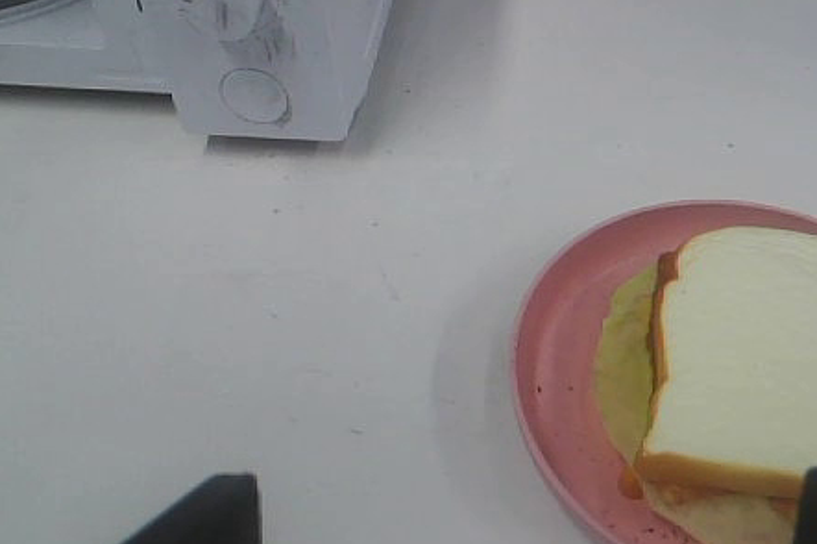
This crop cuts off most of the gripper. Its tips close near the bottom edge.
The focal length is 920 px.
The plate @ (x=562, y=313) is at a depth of 0.446m.
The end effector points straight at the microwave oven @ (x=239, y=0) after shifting 0.130m to the left and 0.046m up.
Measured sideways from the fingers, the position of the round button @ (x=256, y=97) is 0.139m to the left.
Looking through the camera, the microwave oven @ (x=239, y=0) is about 0.442m away.
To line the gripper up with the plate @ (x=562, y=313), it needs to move 0.023m to the right.
